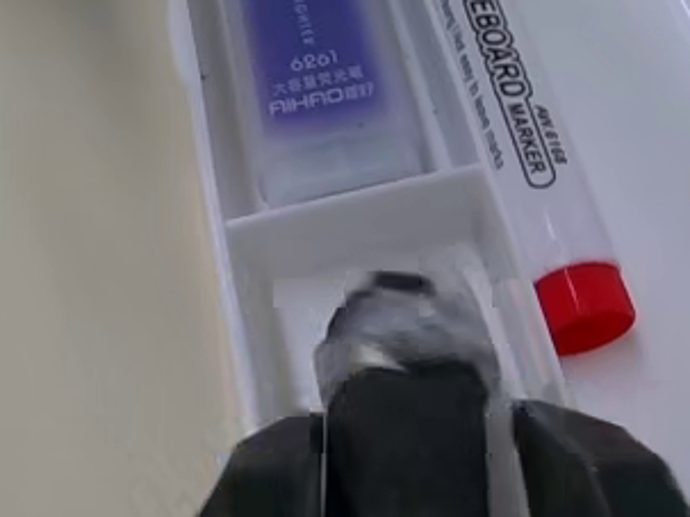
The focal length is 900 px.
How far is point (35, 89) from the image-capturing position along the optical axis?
0.552ft

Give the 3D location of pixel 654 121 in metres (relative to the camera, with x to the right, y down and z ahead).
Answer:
(0.051, -0.022, 0.150)

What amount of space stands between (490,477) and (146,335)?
6.4 cm

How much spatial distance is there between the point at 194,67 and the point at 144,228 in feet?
0.10

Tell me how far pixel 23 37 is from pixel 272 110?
64 millimetres

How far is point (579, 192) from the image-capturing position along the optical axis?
0.13 m

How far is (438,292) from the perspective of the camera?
0.11 m

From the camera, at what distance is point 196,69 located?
15.8cm

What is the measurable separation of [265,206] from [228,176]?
0.035 feet

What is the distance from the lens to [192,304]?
143 millimetres

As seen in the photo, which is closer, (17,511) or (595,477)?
(595,477)

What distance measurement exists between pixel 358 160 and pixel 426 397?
0.05 metres

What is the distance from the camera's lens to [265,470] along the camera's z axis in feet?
0.26

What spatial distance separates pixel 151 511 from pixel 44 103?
81 mm

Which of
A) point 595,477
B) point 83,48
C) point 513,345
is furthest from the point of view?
point 83,48

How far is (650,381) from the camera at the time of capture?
0.13m

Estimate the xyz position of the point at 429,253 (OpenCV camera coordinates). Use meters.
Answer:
(0.012, 0.000, 0.135)

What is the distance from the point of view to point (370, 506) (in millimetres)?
88

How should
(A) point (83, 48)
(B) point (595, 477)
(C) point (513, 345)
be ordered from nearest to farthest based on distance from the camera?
(B) point (595, 477) → (C) point (513, 345) → (A) point (83, 48)

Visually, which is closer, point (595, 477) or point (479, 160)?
point (595, 477)

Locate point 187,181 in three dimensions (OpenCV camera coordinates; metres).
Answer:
(-0.027, -0.013, 0.155)

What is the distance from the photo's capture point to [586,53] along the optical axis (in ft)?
0.52
